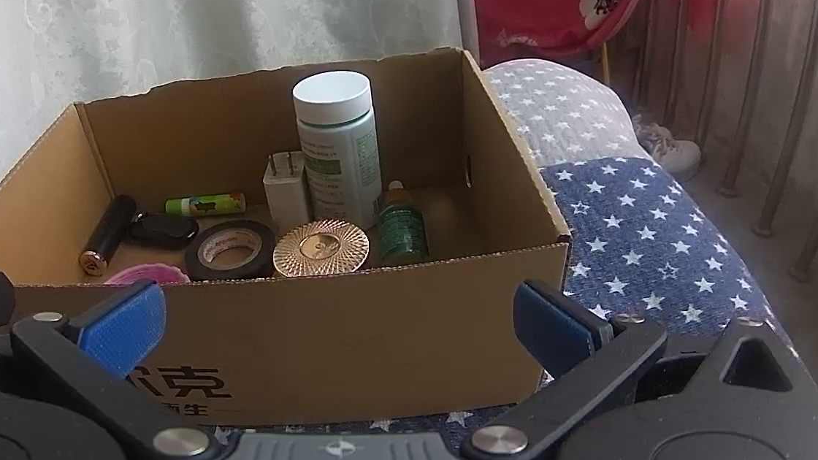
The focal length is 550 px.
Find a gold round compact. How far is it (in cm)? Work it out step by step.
Pixel: (323, 247)
Edges: (274, 249), (368, 246)
Size in pixels = sqrt((368 - 274)**2 + (249 - 246)**2) = 94 px
True size ~ 5.4 cm
Depth = focal length * true size / size in pixels = 550 * 5.4 / 94 = 31.6 cm
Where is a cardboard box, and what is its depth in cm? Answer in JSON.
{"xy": [412, 339], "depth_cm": 21.3}
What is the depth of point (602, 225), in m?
0.34
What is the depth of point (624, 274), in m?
0.30
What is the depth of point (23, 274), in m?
0.29
